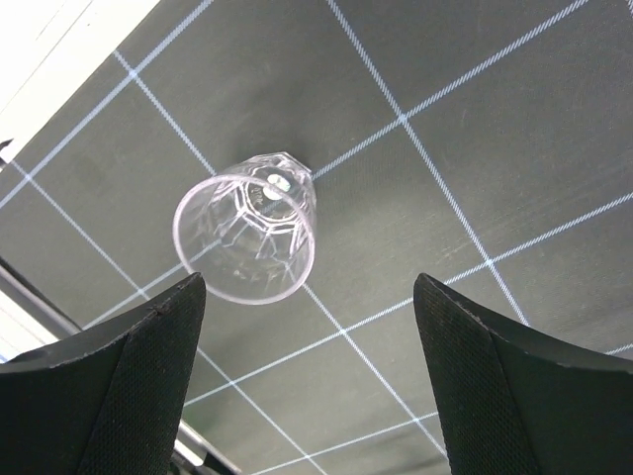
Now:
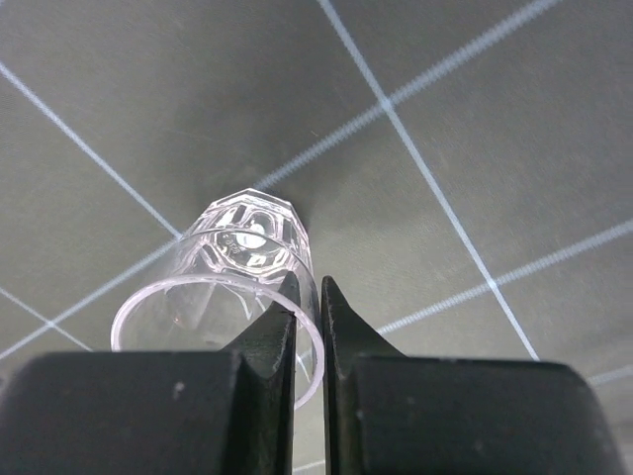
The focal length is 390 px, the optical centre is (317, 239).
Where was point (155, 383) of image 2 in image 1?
on the gripper
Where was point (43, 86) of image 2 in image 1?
[171, 105]
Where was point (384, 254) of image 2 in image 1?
[402, 234]
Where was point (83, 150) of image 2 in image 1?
[190, 150]
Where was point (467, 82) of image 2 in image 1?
[459, 103]
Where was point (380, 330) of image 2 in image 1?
[399, 302]
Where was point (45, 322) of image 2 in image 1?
[135, 289]
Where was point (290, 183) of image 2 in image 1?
[334, 176]
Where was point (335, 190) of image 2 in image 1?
[366, 181]
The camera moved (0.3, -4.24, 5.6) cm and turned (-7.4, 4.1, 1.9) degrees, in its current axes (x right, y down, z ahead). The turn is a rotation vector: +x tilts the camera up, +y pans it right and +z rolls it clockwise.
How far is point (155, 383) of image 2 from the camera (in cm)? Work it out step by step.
In image 1: it moves with the camera, so can't triangulate
Depth by eye ≈ 3.3 cm
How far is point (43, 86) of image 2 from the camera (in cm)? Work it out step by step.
In image 1: (171, 105)
Lens distortion: small
Corrected for the turn = (171, 105) rotated by (7.4, -4.1, -1.9) degrees = (123, 46)
Shift in x = 123 - 43 = 80 px
Pixels from centre = 123 - 317 = -194 px
Depth = (focal length · move right - pixels from centre · move ahead) / shift = (390 · 0.3 - (-194) · 5.6) / 80 = (117 - (-1086.4)) / 80 = 1203.4 / 80 = 15.0 cm
